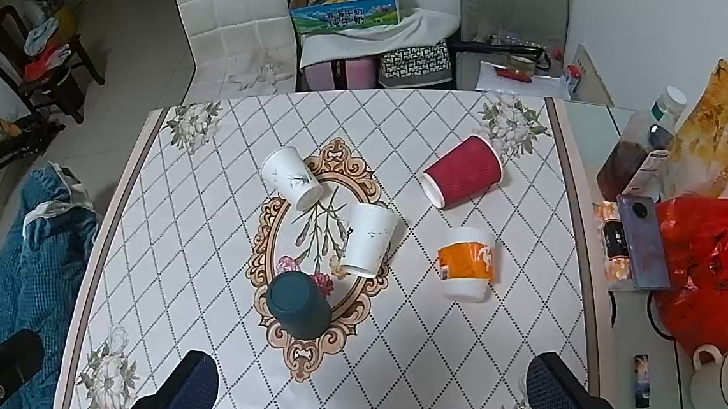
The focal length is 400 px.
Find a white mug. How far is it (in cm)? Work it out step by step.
Position in the image: (283, 169)
Edge pixels: (271, 153), (310, 207)
Size in the image = sqrt((310 - 271)^2 + (207 - 153)^2) = 67 px
Physical size: about 10.4 cm
Depth = focal length * physical size / size in the image = 400 * 10.4 / 67 = 62.1 cm
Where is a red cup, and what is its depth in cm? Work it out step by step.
Position in the image: (470, 167)
Edge pixels: (447, 153), (475, 194)
Size in the image = sqrt((475 - 447)^2 + (194 - 153)^2) = 50 px
Physical size: about 7.3 cm
Depth = focal length * physical size / size in the image = 400 * 7.3 / 50 = 58.4 cm
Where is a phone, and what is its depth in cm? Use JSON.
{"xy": [637, 210], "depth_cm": 50.3}
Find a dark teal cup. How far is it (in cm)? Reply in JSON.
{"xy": [294, 296], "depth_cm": 44.8}
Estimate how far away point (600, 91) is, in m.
0.948
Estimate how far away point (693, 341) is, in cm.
44.2
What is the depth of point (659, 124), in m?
0.434
